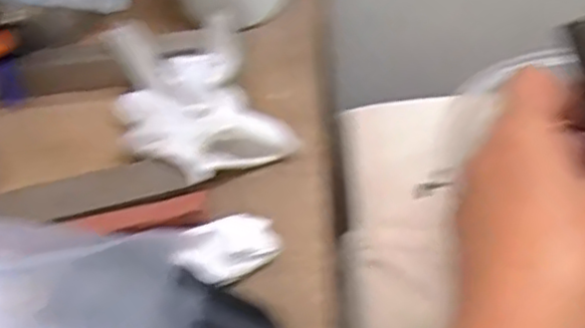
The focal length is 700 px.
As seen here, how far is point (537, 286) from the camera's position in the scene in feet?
0.662

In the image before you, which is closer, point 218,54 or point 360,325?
point 360,325

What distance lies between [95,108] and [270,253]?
6.45 inches

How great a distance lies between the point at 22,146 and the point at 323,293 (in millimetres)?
198

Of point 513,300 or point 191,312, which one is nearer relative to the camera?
point 513,300

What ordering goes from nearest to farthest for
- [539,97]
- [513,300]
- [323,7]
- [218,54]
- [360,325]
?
[513,300] < [539,97] < [360,325] < [218,54] < [323,7]

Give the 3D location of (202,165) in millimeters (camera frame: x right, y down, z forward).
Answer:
(-46, 1, 354)

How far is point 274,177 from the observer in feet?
1.267

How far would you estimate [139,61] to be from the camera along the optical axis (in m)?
0.418

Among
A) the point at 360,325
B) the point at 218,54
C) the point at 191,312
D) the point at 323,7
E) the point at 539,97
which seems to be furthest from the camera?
the point at 323,7

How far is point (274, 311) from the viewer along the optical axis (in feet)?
1.092

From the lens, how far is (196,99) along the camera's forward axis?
0.411 meters

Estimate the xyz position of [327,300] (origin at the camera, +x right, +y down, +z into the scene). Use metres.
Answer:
(0.017, 0.066, 0.338)

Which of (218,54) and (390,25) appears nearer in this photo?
(218,54)

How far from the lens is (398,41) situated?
1.756 feet

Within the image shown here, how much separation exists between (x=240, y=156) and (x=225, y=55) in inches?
3.09

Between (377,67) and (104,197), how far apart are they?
262 mm

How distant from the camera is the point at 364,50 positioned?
0.542 meters

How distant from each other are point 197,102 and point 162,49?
4.2 cm

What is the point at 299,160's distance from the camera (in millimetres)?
392

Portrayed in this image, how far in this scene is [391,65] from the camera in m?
0.542

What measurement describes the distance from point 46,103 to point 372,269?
0.734ft

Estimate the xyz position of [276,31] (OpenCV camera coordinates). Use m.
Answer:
(-0.010, -0.089, 0.465)
